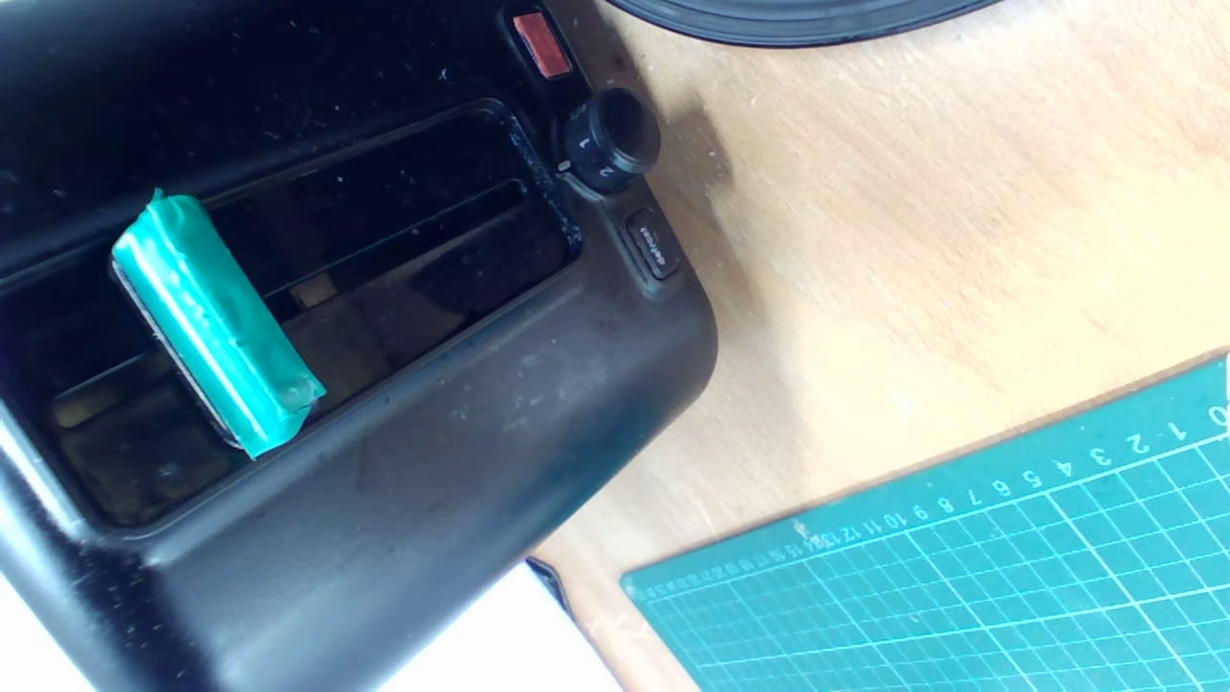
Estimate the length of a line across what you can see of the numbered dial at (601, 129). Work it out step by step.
True size ≈ 3.0 cm
Edges: (582, 105), (638, 175)
Size in pixels = √((638 - 582)² + (175 - 105)²) = 90 px
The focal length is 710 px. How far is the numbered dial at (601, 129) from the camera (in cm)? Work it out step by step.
Distance = focal length × true size / size in pixels = 710 × 3.0 / 90 = 23.7 cm
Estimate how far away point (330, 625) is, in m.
0.179
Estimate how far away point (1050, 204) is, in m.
0.217
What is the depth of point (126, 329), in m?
0.162
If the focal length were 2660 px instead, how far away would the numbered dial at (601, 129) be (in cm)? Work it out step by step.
Distance = focal length × true size / size in pixels = 2660 × 3.0 / 90 = 88.7 cm
